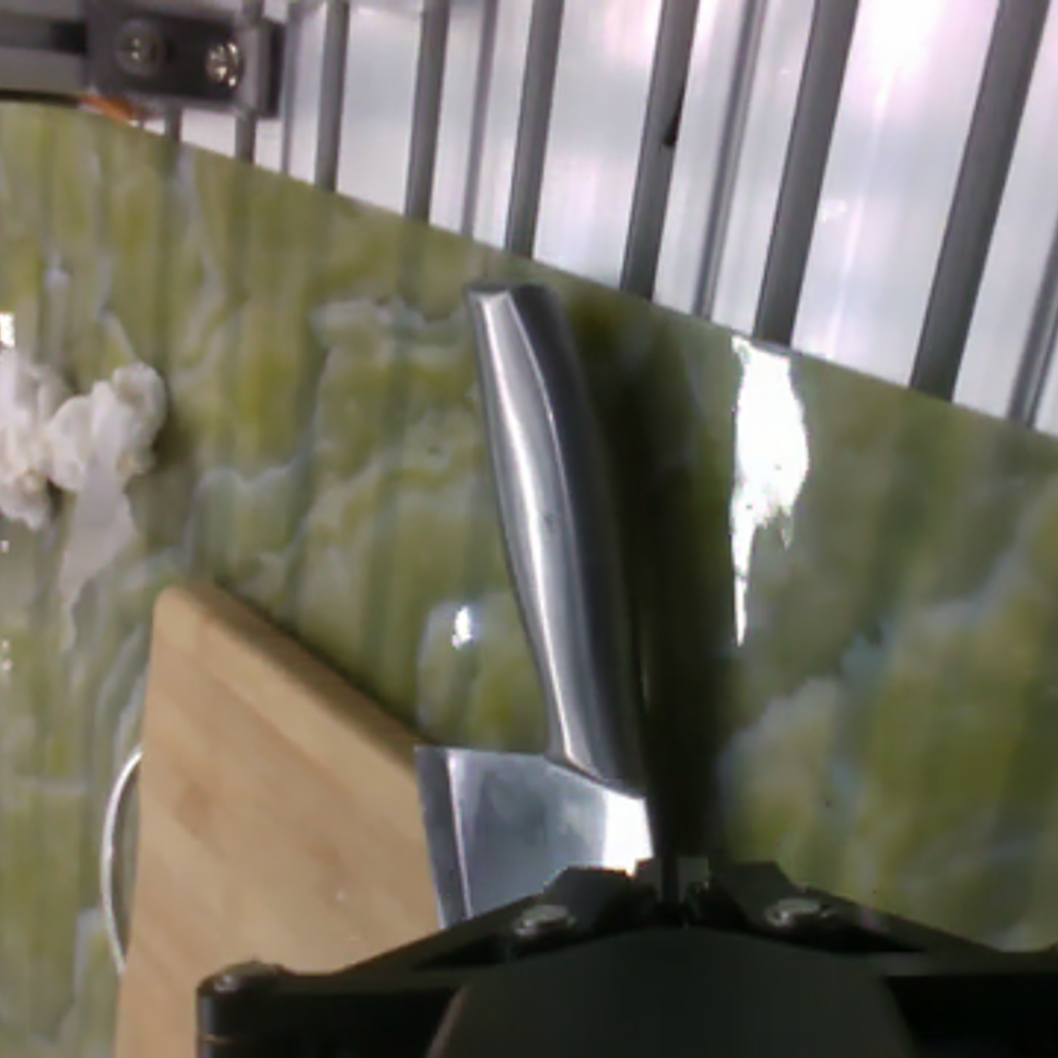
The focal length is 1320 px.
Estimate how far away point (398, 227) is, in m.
0.352
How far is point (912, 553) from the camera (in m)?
0.264
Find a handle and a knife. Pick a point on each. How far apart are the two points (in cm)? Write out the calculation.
Handle: pixel (545, 430), depth ≈ 29.2 cm
Knife: pixel (530, 818), depth ≈ 32.0 cm
Difference across the image ≈ 9.2 cm
Depth difference = 32.0 - 29.2 = 2.8 cm
Straight-line distance = √(difference across the image² + depth difference²) = √(9.2² + 2.8²) = 9.6 cm
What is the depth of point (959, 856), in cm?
26.7
